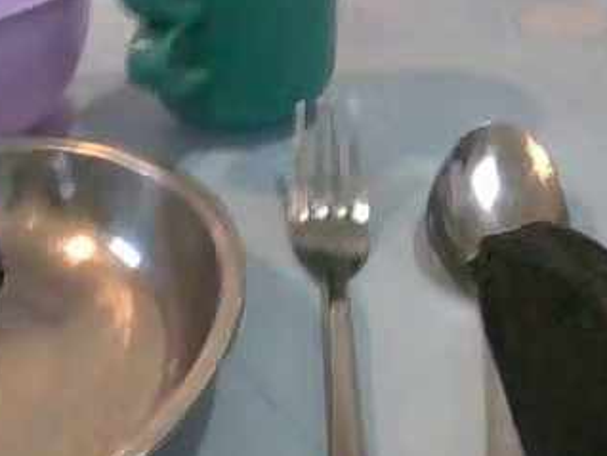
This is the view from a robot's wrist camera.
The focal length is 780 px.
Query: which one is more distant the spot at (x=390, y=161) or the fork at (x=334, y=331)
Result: the spot at (x=390, y=161)
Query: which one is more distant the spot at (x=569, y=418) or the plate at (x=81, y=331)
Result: the plate at (x=81, y=331)
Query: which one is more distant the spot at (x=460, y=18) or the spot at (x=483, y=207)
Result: the spot at (x=460, y=18)
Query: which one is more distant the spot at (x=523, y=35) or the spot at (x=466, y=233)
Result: the spot at (x=523, y=35)
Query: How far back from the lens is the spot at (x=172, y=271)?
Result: about 20.7cm
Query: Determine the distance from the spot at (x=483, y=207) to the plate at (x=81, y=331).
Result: about 11.7cm
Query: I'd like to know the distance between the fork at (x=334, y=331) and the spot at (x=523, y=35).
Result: about 25.0cm
